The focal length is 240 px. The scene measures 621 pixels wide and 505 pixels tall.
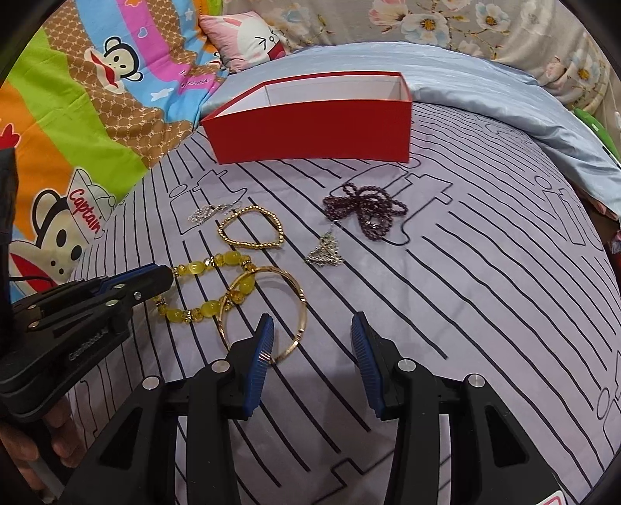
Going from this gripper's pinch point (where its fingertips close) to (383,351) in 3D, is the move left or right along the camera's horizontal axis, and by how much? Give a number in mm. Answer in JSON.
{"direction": "right", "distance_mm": 27}

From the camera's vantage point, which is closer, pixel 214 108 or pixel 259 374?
pixel 259 374

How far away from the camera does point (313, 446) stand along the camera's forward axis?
96mm

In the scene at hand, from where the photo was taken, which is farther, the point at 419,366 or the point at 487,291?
the point at 487,291

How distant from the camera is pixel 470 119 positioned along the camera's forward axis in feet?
0.892

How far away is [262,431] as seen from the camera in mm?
104

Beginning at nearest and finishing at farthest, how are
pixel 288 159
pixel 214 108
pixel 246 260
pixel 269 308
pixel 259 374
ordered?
pixel 259 374 < pixel 269 308 < pixel 246 260 < pixel 288 159 < pixel 214 108

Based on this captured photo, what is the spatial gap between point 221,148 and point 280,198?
0.123 meters

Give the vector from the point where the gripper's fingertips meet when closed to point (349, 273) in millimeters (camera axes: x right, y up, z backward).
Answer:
(23, 29, -25)

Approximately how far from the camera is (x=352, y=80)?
29.3cm

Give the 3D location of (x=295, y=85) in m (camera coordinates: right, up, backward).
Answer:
(-0.028, 0.293, -0.322)

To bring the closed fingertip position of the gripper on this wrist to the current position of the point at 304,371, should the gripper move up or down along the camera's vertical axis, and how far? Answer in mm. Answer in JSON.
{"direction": "down", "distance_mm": 23}

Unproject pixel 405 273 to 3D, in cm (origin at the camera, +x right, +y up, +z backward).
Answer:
(6.0, -0.8, -14.6)

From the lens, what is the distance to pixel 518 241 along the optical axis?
0.138 meters

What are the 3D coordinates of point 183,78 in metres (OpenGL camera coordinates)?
(-0.369, 0.527, -0.469)

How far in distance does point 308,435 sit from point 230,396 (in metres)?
0.061

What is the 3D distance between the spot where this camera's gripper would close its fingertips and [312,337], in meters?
0.008

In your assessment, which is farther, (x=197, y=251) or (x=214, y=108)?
(x=214, y=108)

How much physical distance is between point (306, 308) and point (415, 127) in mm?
272

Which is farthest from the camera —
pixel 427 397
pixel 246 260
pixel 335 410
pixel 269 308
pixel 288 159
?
pixel 288 159

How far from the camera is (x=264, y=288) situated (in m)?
0.159

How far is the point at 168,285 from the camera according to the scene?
153 mm

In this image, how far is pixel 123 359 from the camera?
13.8 centimetres

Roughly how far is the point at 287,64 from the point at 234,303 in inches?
31.50

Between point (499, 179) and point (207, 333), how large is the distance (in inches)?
11.68

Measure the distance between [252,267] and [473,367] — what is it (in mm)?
157

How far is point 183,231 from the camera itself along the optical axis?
0.690 ft
